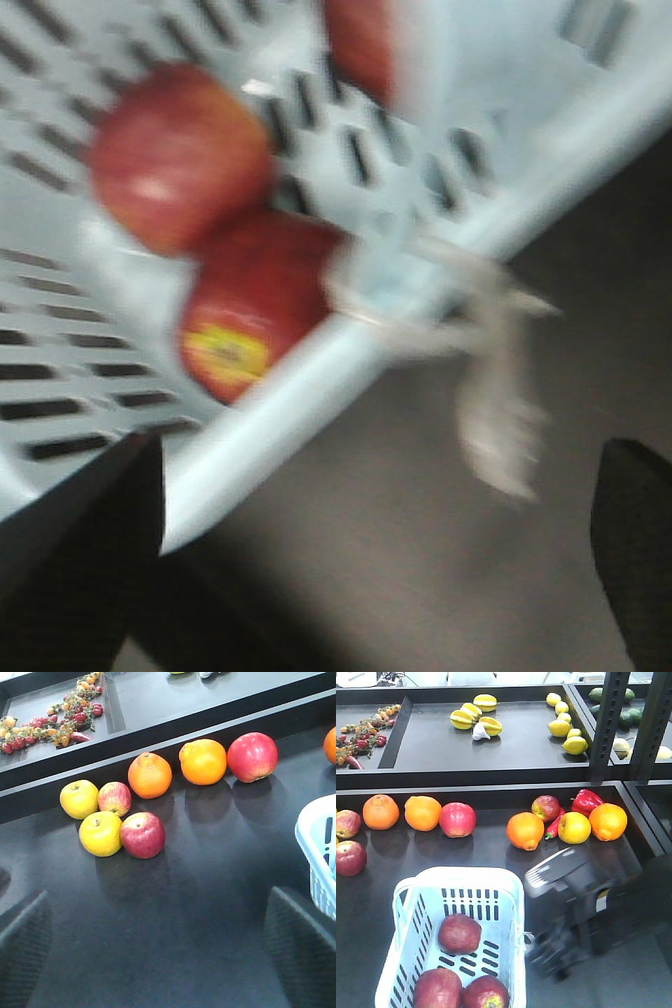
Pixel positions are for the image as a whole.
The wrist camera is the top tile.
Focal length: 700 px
(1) how much distance between gripper fingers and the apple near x=255, y=302
(in mm)
Solution: roughly 150 millimetres
